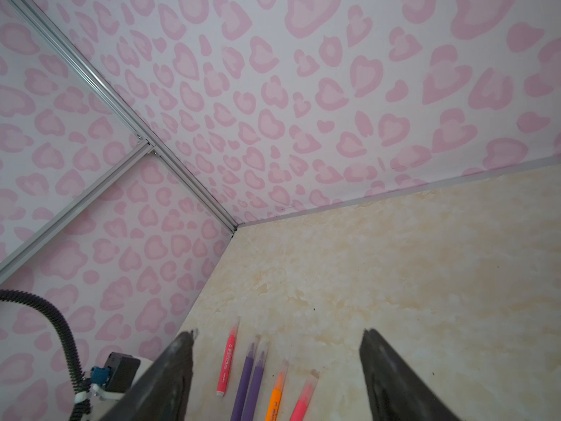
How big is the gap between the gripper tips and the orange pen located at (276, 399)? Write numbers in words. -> thirty-six centimetres
